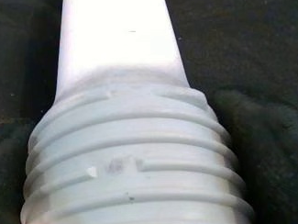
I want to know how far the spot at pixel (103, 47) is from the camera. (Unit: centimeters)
9.4 cm
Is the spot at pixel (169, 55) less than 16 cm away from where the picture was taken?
yep
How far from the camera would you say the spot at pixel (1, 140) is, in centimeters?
7.7 cm
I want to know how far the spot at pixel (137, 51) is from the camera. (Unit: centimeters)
9.4 cm
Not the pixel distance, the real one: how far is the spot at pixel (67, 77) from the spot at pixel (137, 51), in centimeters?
1.9 cm
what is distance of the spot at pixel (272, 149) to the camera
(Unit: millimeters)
70 mm
